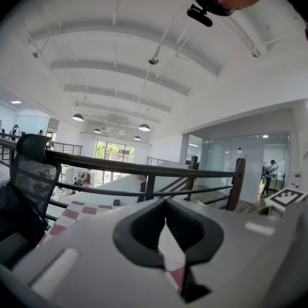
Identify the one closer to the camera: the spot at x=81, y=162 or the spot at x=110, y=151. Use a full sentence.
Checking the spot at x=81, y=162 against the spot at x=110, y=151, the one with less depth is the spot at x=81, y=162.

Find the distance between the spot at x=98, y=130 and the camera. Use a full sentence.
By my estimate, the spot at x=98, y=130 is 5.16 m from the camera.

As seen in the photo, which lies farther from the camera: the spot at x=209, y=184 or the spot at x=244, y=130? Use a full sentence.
Of the spot at x=209, y=184 and the spot at x=244, y=130, the more remote from the camera is the spot at x=209, y=184.

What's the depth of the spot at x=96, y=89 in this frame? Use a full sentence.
In camera coordinates, the spot at x=96, y=89 has a depth of 3.22 m.

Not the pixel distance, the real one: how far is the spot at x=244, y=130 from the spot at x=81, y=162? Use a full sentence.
The actual distance between the spot at x=244, y=130 and the spot at x=81, y=162 is close to 3.97 m.

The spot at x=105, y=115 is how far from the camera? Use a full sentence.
From where the picture was taken, the spot at x=105, y=115 is about 4.99 m away.

